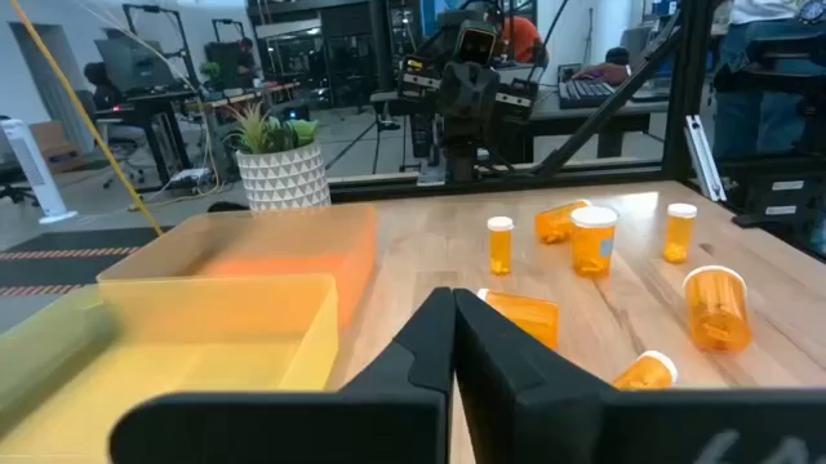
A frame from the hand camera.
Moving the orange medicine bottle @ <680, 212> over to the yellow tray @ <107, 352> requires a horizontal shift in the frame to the left.
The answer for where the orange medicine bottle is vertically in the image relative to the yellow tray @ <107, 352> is up.
